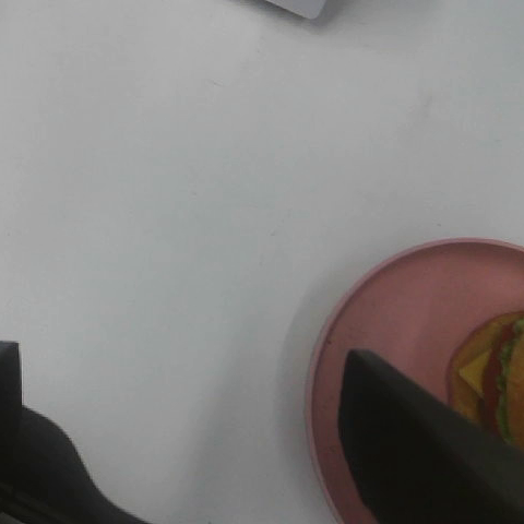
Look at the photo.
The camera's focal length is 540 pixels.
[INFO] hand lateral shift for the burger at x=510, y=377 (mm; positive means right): +161
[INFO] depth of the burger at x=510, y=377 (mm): 271
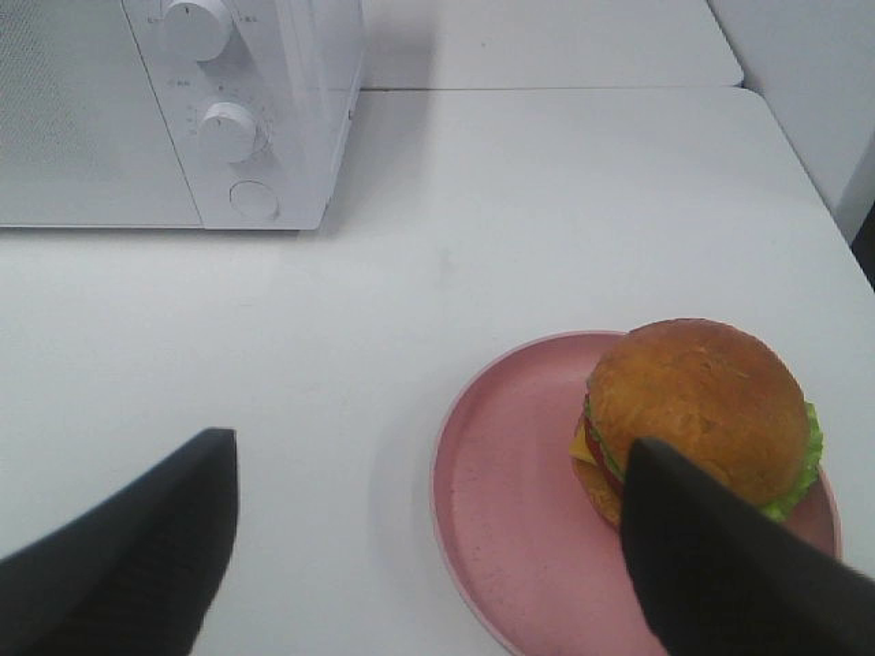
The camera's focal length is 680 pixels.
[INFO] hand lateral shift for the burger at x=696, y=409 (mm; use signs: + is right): +115
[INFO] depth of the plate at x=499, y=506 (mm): 373
